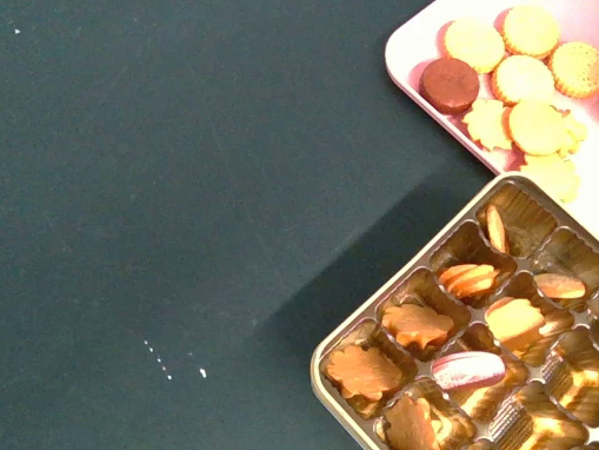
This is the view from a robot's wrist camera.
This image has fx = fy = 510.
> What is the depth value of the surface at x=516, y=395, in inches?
10.9 in or so.
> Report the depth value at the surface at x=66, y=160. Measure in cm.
37.1 cm or so.
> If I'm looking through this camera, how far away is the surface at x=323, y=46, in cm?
Depth: 40.1 cm.
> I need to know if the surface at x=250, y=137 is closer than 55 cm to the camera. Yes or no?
Yes.
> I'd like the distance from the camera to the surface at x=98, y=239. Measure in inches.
Around 13.8 in.
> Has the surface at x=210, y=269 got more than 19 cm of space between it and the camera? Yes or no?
Yes.
